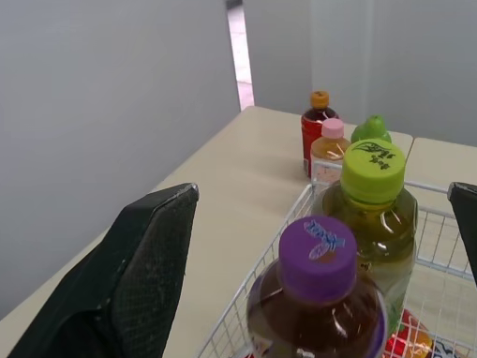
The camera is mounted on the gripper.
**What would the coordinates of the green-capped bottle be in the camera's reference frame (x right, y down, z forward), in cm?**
3.8, 2.0, 18.2

